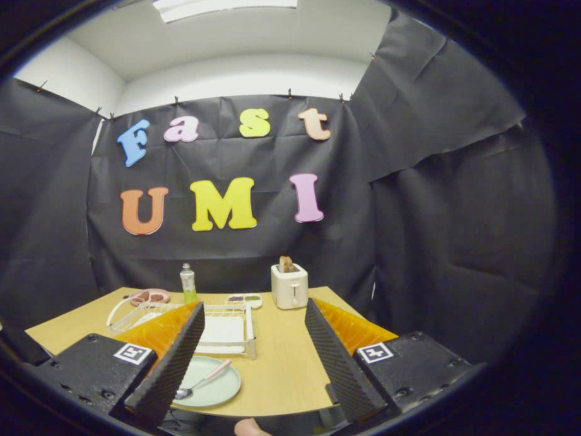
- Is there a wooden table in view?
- Yes
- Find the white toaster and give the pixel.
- (289, 286)
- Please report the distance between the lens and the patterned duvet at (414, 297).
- There isn't a patterned duvet in this view.
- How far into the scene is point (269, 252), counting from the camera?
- Roughly 106.5 centimetres
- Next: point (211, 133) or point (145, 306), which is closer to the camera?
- Point (145, 306)
